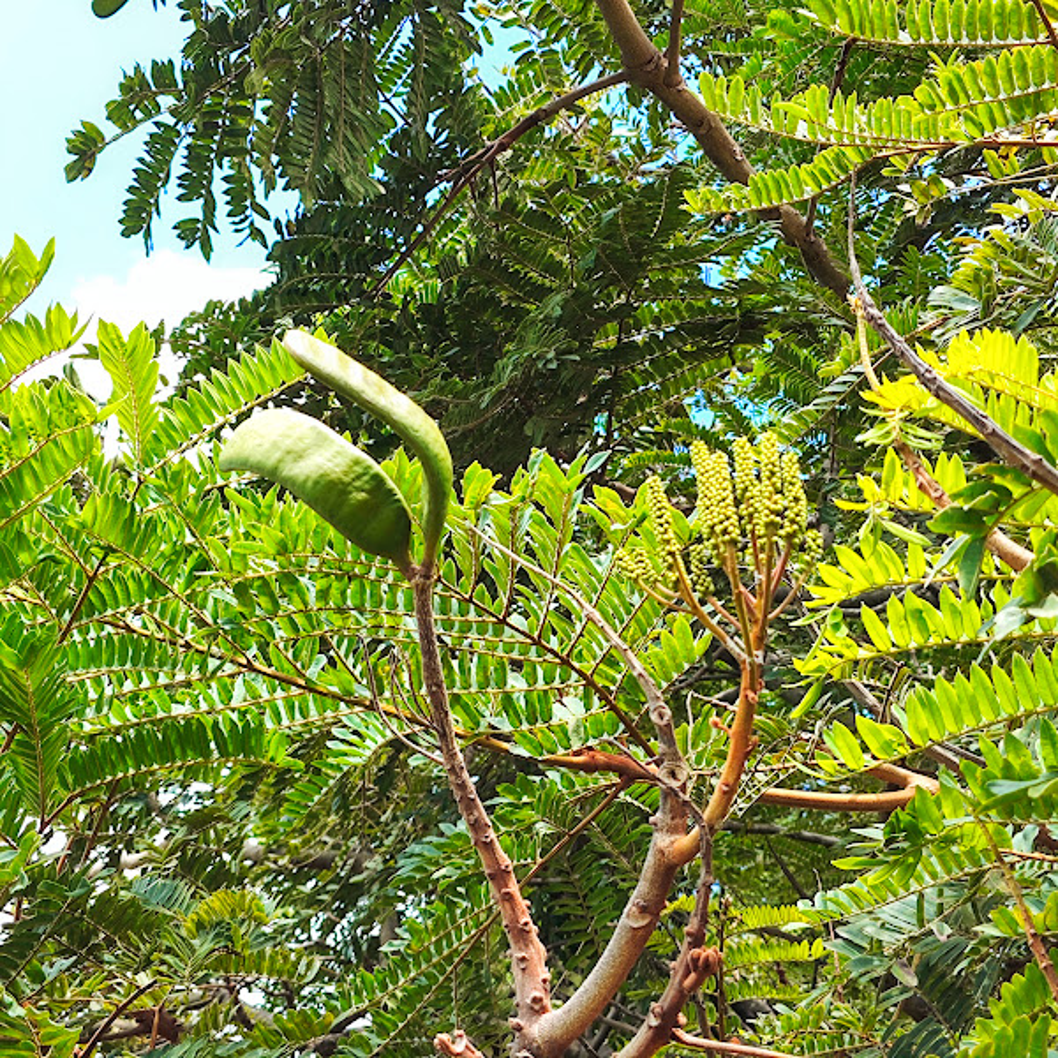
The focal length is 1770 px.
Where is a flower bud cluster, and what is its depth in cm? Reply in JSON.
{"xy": [750, 494], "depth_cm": 83.4}
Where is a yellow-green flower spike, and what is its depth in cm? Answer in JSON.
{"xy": [715, 498], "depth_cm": 84.0}
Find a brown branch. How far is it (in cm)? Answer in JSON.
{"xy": [482, 829], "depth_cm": 82.0}
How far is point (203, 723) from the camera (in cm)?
119.1
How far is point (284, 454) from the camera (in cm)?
77.4
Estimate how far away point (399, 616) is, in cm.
114.9
